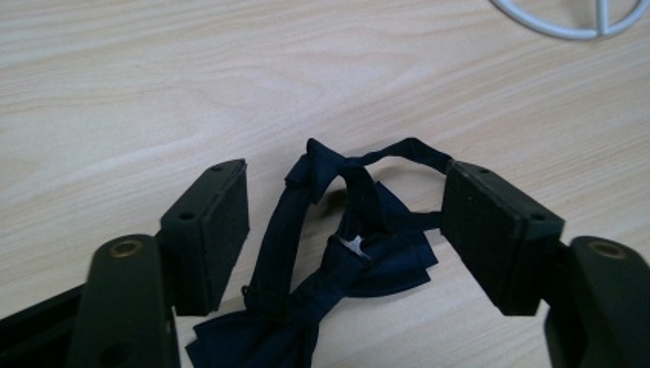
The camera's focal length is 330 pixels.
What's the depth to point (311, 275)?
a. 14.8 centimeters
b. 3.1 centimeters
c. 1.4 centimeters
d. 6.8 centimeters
a
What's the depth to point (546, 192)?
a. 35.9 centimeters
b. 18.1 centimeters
b
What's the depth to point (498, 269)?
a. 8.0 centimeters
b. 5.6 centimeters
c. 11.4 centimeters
a
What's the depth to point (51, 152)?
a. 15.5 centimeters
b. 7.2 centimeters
a
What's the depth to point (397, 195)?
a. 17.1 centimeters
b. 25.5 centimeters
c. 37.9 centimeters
a
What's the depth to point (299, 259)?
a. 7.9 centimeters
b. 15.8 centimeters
b
